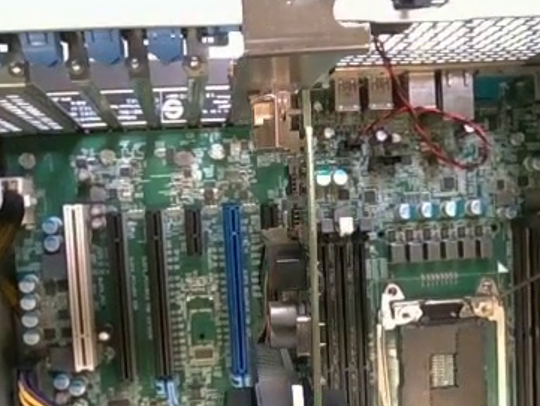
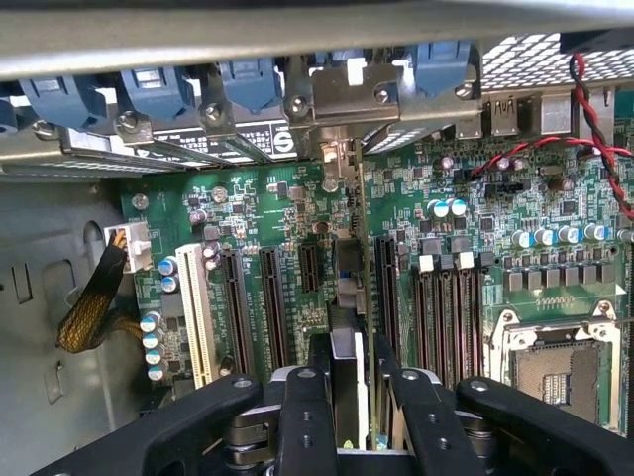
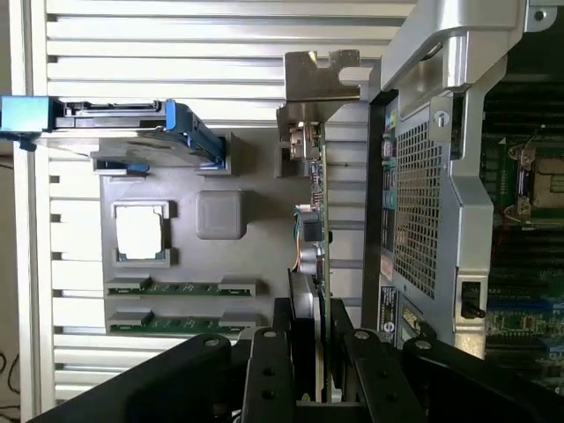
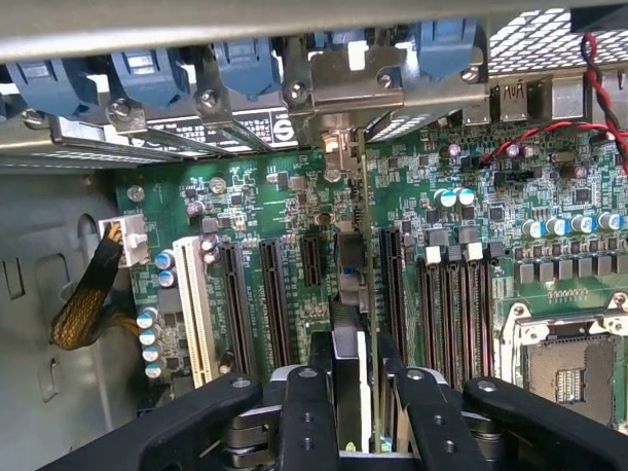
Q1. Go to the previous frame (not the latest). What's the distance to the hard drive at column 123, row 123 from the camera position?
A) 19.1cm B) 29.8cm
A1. A)

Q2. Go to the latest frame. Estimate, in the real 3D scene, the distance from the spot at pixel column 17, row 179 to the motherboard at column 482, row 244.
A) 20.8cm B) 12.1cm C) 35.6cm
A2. A)

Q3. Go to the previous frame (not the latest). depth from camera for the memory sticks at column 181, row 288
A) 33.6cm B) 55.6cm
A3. A)

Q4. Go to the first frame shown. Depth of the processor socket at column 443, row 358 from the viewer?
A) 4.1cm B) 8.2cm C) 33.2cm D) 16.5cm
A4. C)

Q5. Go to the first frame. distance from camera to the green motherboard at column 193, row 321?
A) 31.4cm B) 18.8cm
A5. A)

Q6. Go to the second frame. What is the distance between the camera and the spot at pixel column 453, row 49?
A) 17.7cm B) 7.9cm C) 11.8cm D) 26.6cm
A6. B)

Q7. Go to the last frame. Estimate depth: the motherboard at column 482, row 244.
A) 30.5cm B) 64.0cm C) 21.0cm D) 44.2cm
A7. C)

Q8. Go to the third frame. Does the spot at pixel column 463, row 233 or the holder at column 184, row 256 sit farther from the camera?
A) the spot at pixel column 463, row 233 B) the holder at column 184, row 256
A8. B)

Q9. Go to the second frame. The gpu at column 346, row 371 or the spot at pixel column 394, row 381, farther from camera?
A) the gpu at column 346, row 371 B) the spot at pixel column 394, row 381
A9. A)

